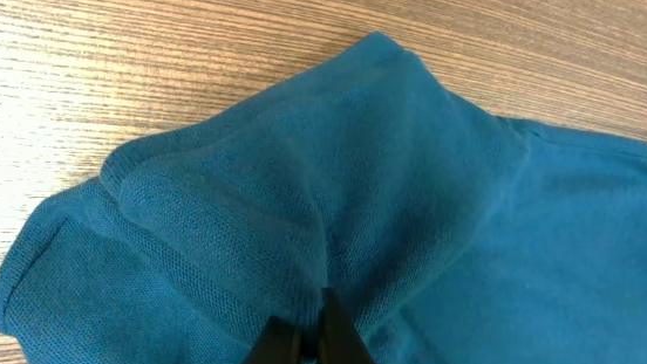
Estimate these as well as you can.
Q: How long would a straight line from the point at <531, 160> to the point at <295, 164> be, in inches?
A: approx 6 inches
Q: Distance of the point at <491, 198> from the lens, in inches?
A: It's roughly 8 inches from the lens.
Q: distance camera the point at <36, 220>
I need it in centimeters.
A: Looks like 14 centimeters.
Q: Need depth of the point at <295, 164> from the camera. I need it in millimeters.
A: It's roughly 153 millimeters from the lens.
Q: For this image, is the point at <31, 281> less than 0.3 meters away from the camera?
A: yep
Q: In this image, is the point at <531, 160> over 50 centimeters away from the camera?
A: nope
